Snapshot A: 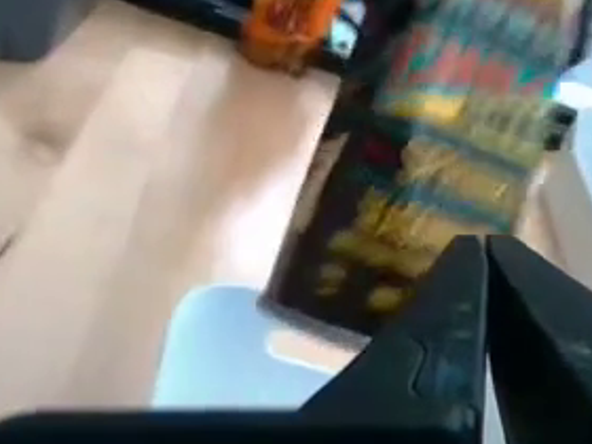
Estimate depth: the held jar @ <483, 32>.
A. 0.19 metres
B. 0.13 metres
B
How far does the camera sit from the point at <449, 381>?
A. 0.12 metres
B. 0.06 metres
B
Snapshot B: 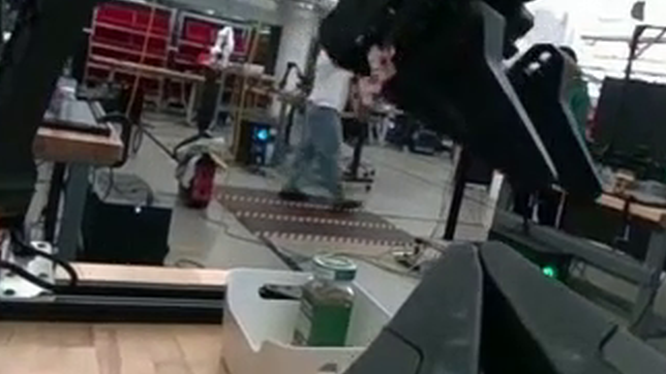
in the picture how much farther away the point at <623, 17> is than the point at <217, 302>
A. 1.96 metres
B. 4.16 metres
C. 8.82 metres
B
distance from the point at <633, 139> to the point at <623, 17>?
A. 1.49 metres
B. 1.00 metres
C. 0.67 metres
A
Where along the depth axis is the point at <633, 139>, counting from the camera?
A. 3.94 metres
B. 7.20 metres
A
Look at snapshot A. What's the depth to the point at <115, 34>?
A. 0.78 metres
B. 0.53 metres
B
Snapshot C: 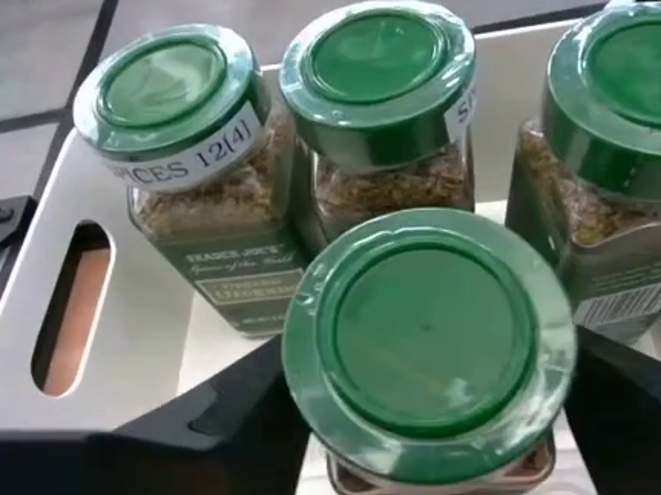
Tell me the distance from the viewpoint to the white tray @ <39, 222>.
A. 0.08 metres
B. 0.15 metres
B
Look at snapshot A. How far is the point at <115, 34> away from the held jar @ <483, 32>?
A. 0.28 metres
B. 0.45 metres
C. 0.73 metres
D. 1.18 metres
B
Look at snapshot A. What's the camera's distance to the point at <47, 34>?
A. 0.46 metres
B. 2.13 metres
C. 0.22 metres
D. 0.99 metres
A
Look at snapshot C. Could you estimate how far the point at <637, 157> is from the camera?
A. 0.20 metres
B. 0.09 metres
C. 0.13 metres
B
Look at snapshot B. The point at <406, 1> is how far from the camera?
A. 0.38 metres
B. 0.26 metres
B
